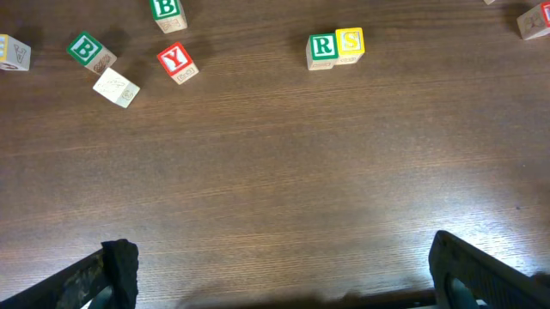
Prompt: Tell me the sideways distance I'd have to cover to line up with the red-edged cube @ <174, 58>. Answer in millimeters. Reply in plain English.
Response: Measured sideways from the fingers, the position of the red-edged cube @ <174, 58> is 112 millimeters left.

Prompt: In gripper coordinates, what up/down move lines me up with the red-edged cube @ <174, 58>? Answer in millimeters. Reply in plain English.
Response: The TCP, moving up or down in the end effector's frame to center on the red-edged cube @ <174, 58>, needs to go 33 millimeters up.

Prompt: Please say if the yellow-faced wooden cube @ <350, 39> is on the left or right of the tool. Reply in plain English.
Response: Compared with the jaws, the yellow-faced wooden cube @ <350, 39> is off to the right.

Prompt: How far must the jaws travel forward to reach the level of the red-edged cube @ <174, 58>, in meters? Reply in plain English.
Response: Along where the gripper points, the separation between its tips and the red-edged cube @ <174, 58> is 0.252 meters.

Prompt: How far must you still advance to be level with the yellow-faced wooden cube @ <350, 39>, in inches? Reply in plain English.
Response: The along-axis distance from the fingertips to the yellow-faced wooden cube @ <350, 39> works out to 10.6 inches.

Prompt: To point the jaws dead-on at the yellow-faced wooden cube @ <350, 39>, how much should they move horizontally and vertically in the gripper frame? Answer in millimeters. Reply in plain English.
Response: The sideways and vertical offset from the gripper's axis to the yellow-faced wooden cube @ <350, 39> is 84 millimeters right and 51 millimeters up.

